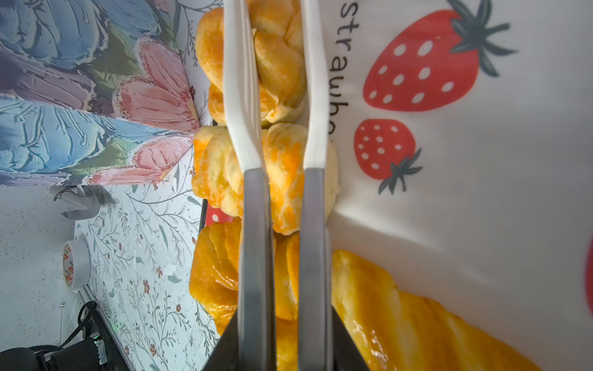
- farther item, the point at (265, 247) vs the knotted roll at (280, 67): The knotted roll at (280, 67).
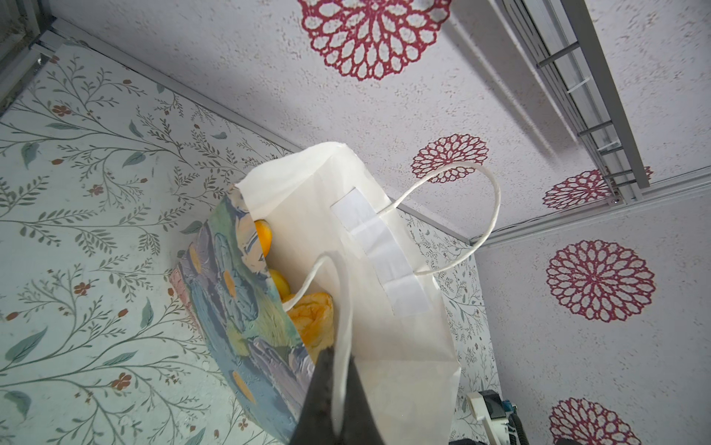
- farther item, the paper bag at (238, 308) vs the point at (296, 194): The point at (296, 194).
